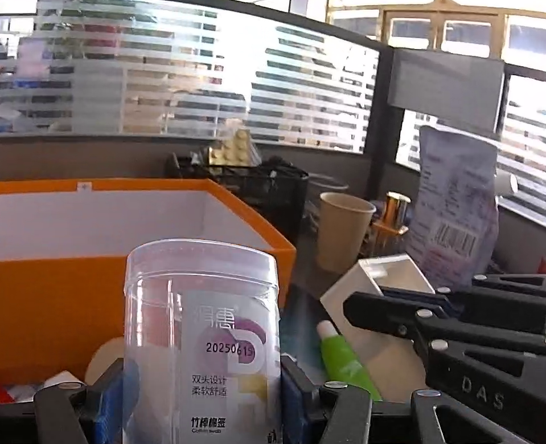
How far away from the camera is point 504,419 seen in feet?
0.413

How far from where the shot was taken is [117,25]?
0.497m

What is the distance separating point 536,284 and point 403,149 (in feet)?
1.932

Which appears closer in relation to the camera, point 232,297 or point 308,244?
point 232,297

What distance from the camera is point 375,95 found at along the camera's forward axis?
756mm

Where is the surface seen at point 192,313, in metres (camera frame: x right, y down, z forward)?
(-0.022, 0.025, 0.113)

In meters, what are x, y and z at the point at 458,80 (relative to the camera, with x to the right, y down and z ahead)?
(0.309, -0.234, 0.627)

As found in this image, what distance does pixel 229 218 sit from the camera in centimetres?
43.2

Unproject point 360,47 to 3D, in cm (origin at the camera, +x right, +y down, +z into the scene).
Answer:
(16.3, -31.2, 70.5)

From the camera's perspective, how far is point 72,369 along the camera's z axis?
0.262 m

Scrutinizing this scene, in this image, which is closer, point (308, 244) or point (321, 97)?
point (308, 244)

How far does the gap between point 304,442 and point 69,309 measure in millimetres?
206

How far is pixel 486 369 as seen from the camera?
0.447ft

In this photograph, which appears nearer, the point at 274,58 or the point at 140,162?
the point at 140,162

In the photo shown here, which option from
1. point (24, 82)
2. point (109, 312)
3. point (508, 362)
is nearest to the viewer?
point (508, 362)

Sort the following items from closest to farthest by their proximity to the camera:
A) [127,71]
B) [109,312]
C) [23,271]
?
1. [23,271]
2. [109,312]
3. [127,71]

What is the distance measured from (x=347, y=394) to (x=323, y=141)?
0.665 meters

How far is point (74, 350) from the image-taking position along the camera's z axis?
0.846ft

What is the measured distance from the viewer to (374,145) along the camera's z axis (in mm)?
791

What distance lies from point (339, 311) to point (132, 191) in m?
0.283

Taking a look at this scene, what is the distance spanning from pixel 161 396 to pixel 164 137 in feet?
1.702

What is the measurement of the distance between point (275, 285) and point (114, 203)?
0.343 meters

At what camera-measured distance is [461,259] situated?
0.406 meters
